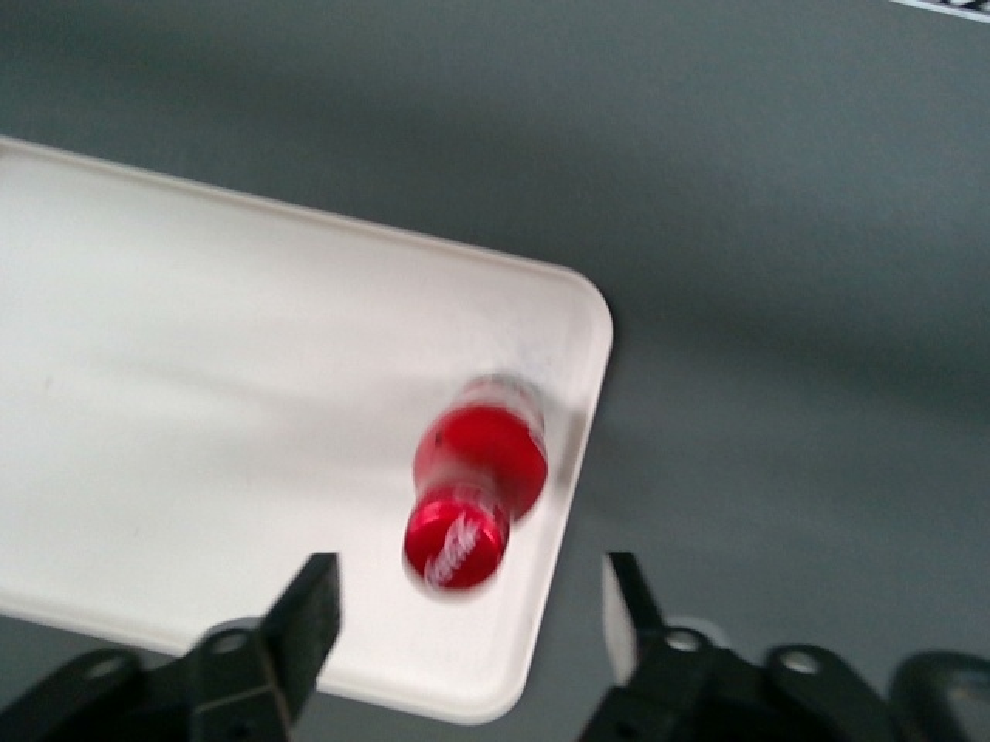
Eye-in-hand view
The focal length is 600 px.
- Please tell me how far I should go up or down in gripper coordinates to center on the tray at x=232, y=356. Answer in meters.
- 0.039 meters up
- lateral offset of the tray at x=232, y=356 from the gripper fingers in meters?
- 0.142 meters left
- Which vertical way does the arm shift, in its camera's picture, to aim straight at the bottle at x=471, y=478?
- up
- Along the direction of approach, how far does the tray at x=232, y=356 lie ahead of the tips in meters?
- 0.184 meters
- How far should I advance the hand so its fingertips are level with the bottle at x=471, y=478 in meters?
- 0.033 meters
